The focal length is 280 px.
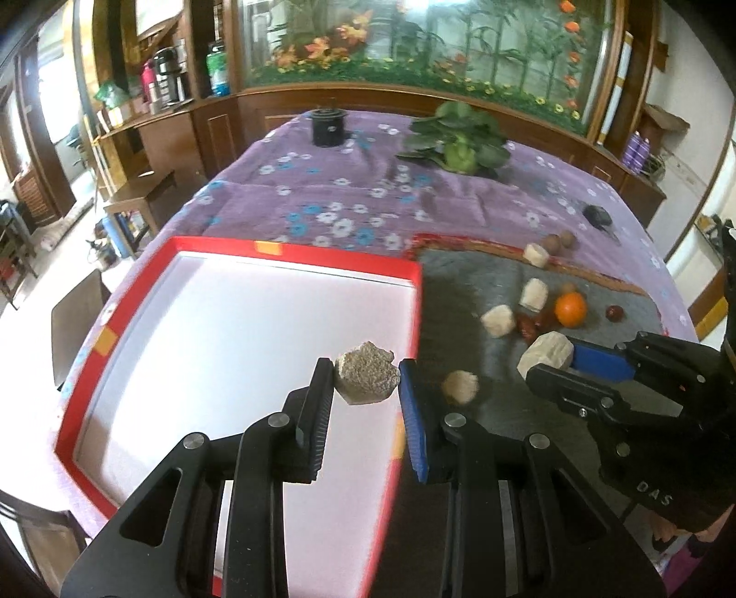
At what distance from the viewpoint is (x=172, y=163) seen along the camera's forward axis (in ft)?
3.757

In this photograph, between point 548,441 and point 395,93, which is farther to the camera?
point 395,93

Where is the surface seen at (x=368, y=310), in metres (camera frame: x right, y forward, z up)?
(0.003, 0.226, -0.008)

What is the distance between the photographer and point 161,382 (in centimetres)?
17.6

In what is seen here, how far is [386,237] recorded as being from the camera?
291mm

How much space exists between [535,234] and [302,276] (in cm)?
29.3

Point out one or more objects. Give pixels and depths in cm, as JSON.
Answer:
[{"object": "red-rimmed white tray", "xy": [295, 255], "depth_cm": 24.3}, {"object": "rough beige cut chunk", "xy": [366, 377], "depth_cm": 11.1}, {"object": "purple flowered cloth", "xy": [368, 203], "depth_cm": 33.6}, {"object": "black jar", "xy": [328, 127], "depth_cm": 42.1}, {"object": "green leafy plant", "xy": [460, 147], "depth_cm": 36.4}]

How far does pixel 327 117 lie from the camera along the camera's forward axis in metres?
0.407

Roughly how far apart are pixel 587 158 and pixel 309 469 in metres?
1.705

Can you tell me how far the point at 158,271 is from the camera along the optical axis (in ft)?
0.783

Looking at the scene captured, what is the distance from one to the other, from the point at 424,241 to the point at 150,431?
0.998 feet

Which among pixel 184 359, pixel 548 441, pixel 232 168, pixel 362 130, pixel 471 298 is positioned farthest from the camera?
pixel 362 130

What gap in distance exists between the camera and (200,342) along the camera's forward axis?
0.658 feet

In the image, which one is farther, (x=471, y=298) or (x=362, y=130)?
(x=362, y=130)

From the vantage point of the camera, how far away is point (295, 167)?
395 mm

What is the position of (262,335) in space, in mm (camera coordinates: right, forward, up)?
(-79, 207, -27)

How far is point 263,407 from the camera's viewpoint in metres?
0.172

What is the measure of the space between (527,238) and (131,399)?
1.470 feet
